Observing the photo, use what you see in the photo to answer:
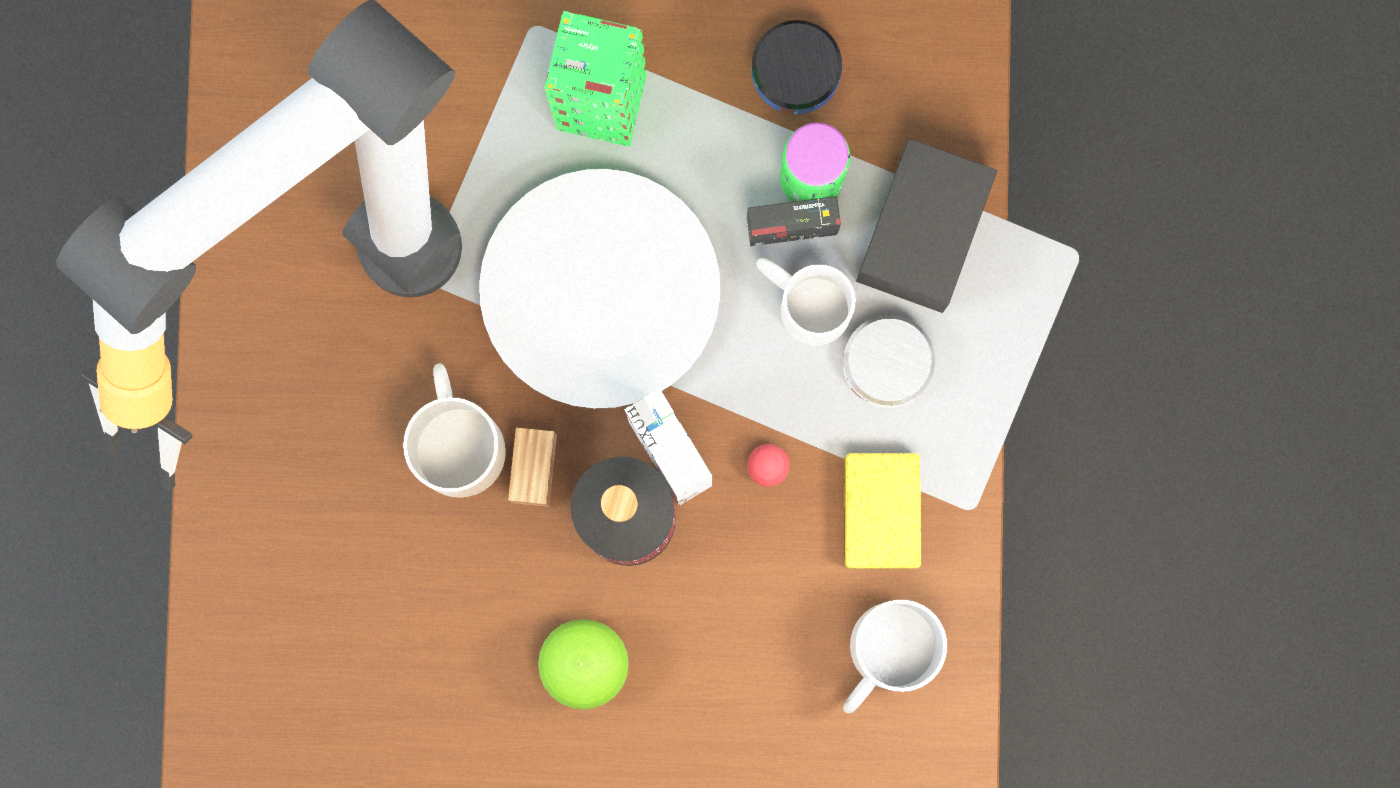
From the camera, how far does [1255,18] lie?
12.264 ft

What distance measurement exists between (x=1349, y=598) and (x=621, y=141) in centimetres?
132.6

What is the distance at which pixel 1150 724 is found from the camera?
3.665 m

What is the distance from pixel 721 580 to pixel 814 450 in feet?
0.492

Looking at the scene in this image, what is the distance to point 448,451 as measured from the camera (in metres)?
2.801

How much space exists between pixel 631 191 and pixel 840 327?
0.245 meters

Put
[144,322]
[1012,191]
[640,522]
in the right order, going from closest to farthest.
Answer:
1. [144,322]
2. [640,522]
3. [1012,191]

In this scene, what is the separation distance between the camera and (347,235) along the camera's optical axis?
2719 mm

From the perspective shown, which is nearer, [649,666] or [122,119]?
[649,666]

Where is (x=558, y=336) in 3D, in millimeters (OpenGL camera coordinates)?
(-133, 54, -2809)

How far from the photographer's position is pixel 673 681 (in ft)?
9.142

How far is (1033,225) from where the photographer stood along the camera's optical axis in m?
3.717

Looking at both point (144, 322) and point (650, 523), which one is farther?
point (650, 523)

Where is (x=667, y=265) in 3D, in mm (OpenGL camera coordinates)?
(-31, 121, -2813)

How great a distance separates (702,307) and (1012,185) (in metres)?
1.018

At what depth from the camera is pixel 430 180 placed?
2.827 meters

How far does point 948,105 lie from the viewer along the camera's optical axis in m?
2.831
